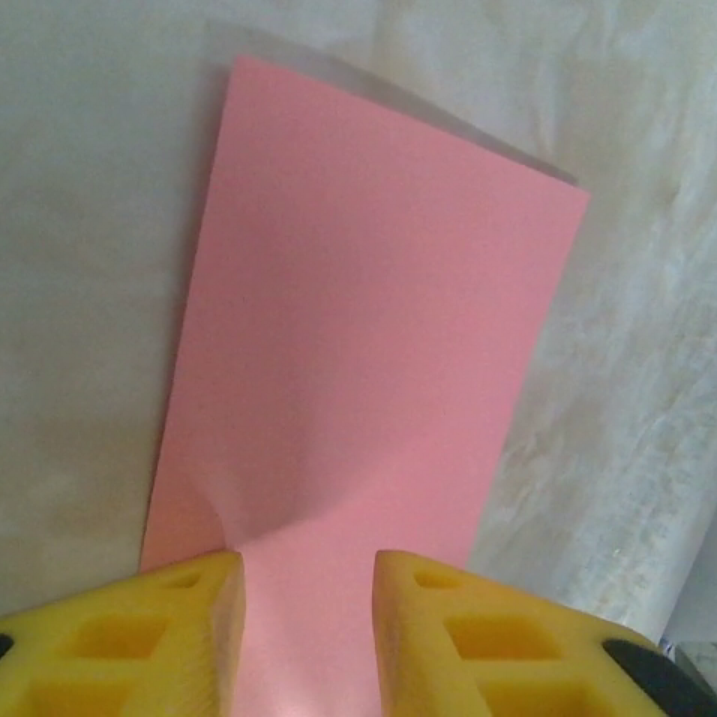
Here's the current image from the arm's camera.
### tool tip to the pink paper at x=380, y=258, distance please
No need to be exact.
The fingertips are 0.05 m from the pink paper.

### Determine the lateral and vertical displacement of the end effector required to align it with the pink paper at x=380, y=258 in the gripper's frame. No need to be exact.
You'd move 0.01 m to the right and 0.05 m up.

